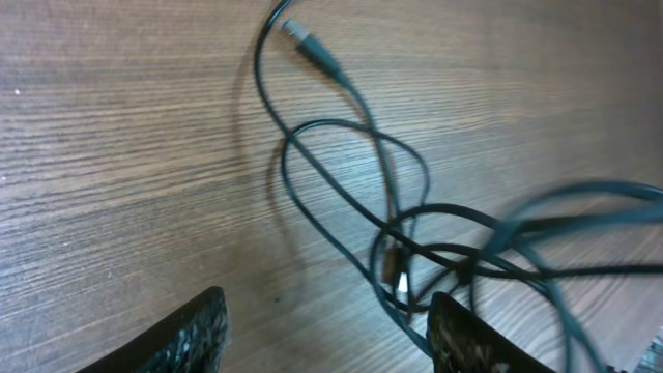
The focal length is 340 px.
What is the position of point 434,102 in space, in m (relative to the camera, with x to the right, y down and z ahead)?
(0.079, -0.066, 0.258)

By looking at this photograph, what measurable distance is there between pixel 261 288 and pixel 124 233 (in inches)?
2.81

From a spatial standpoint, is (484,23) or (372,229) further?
(484,23)

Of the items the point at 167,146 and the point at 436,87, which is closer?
the point at 167,146

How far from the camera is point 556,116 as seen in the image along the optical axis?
0.373m

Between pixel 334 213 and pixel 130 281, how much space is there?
0.110 metres

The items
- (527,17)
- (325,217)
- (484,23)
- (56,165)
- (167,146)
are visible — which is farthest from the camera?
(527,17)

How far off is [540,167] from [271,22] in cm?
30.8

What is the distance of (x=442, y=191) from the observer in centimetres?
26.2

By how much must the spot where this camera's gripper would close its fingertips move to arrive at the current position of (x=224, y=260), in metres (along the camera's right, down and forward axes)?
(-0.053, 0.003, 0.074)

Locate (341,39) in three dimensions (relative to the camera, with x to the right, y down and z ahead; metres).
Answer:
(0.006, -0.093, 0.211)

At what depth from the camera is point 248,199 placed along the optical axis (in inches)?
6.93

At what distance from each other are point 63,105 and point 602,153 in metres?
0.561

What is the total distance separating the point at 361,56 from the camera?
0.719ft

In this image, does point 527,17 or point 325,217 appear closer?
point 325,217

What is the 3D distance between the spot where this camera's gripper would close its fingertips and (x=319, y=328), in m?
0.115

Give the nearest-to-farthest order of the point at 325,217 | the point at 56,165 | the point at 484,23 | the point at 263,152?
the point at 56,165
the point at 263,152
the point at 325,217
the point at 484,23

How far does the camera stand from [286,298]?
0.187m

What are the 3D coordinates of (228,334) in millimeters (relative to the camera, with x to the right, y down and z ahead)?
(-52, 74, 169)

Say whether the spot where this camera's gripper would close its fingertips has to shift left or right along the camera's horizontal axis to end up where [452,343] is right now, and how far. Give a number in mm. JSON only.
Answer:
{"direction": "right", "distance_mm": 29}

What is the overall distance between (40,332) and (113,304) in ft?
0.080

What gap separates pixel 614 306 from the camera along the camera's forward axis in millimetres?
461

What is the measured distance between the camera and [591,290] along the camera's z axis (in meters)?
0.418

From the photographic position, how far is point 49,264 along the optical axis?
131 mm

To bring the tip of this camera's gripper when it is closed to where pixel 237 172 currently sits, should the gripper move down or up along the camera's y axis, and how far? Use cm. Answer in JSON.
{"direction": "up", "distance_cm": 4.1}

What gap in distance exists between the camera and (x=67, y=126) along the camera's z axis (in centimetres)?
13.5

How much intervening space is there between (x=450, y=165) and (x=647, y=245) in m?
0.520
